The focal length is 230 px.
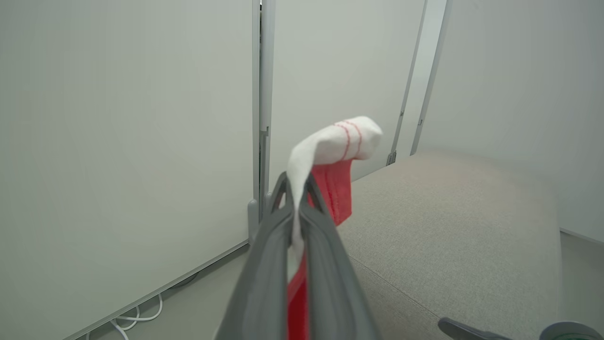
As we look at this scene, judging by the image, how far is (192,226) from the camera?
2.245 feet

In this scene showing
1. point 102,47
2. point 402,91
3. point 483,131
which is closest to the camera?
point 102,47

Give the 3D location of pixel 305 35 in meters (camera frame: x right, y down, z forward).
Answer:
(0.011, -0.423, 0.757)

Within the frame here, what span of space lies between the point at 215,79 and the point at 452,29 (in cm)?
125.1

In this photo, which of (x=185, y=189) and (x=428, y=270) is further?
(x=185, y=189)

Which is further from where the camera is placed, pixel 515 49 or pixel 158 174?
pixel 515 49

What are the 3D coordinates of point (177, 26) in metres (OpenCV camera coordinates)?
(-0.278, -0.305, 0.501)

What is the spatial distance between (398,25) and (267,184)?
40.08 inches

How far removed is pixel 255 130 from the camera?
0.75 metres

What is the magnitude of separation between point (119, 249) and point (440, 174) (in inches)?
39.44

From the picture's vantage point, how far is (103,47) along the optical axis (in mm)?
421

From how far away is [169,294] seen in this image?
0.73 metres

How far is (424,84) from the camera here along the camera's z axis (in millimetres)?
1344

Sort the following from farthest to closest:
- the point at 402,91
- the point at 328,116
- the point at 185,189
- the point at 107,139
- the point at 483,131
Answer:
1. the point at 402,91
2. the point at 483,131
3. the point at 328,116
4. the point at 185,189
5. the point at 107,139

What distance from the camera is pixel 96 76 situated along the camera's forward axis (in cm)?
42.7

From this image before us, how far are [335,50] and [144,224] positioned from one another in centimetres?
84.4

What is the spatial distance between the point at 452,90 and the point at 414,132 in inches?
12.59

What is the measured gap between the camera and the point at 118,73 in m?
0.45

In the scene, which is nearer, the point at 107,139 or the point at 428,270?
the point at 428,270

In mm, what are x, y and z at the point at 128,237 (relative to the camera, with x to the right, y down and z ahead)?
(-432, 185, 556)

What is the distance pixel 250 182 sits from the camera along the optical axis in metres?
0.80

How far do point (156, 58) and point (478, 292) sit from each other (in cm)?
77.6

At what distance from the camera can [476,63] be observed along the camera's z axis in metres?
1.13
